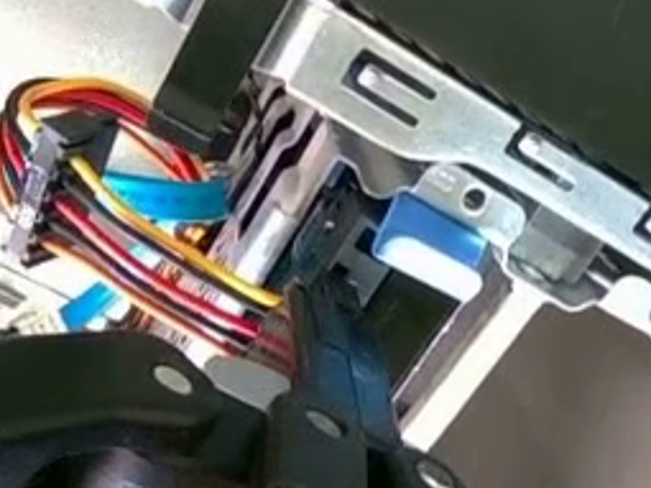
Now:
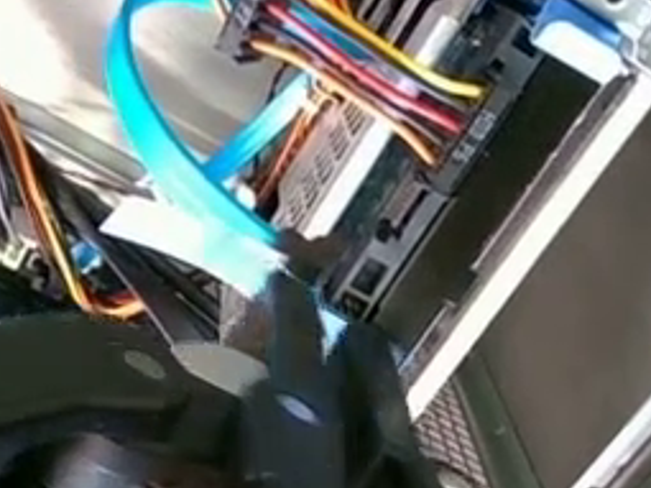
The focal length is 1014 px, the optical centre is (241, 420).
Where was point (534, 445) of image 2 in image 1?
out of view
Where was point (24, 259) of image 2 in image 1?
out of view
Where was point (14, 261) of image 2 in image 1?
out of view
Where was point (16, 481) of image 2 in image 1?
on the gripper
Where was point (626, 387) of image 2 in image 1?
out of view
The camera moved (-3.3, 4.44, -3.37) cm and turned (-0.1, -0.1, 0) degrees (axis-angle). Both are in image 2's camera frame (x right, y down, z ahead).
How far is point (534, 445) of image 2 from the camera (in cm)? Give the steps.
Match in image 1: out of view, so can't triangulate
Depth by eye ≈ 29.1 cm
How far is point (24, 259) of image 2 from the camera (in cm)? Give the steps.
Match in image 1: out of view, so can't triangulate
Depth by eye ≈ 33.6 cm
